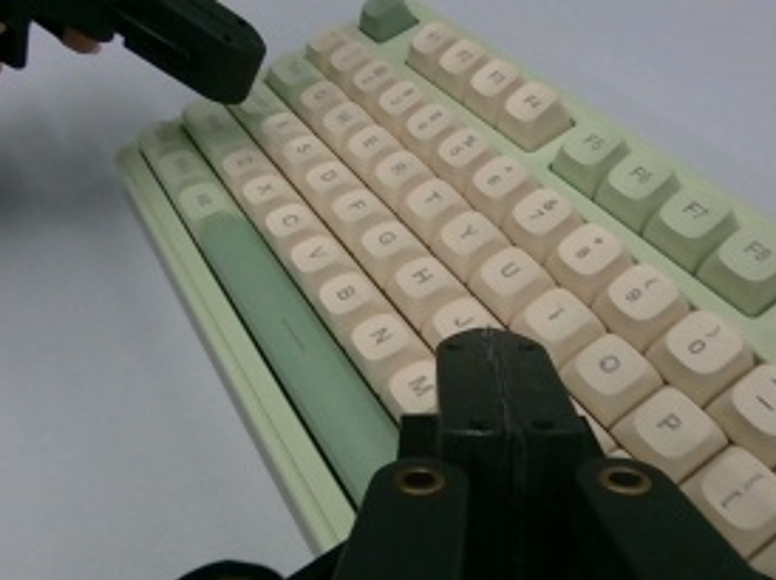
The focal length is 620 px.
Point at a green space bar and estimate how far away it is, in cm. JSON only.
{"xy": [344, 414], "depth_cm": 14.8}
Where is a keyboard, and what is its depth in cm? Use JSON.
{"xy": [409, 202], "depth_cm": 18.5}
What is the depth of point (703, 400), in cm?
13.5
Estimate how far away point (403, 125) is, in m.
0.208
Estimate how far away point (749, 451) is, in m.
0.128
